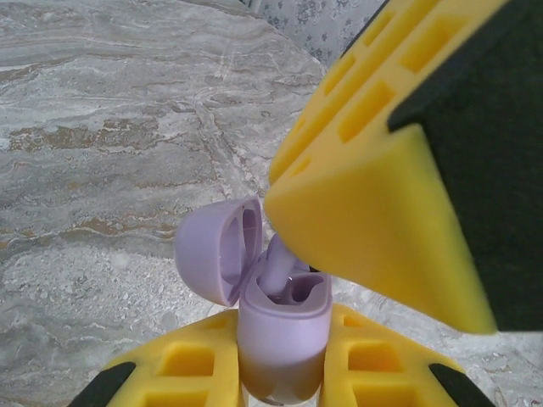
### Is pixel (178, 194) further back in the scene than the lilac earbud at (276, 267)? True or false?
True.

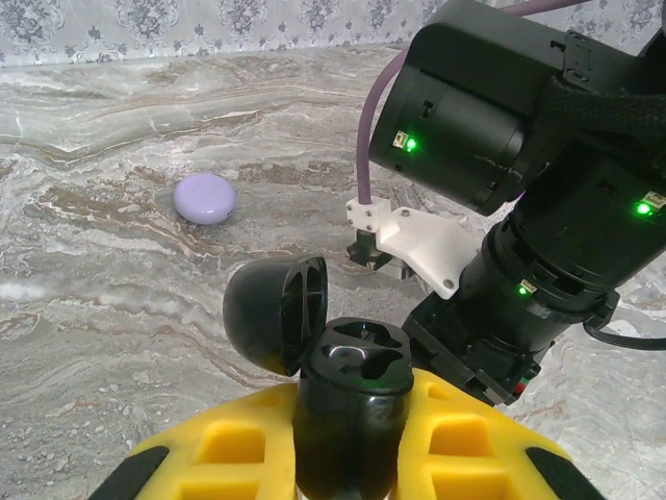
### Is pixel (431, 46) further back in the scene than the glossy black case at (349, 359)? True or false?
True.

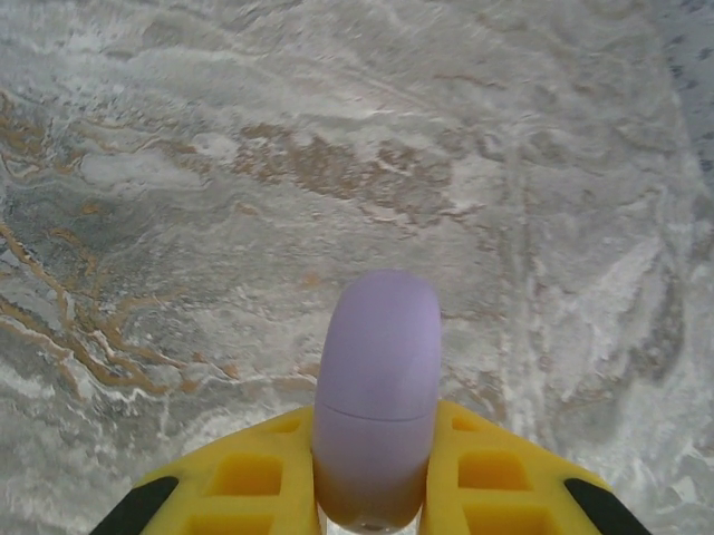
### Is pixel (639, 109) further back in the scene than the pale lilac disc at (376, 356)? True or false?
True.

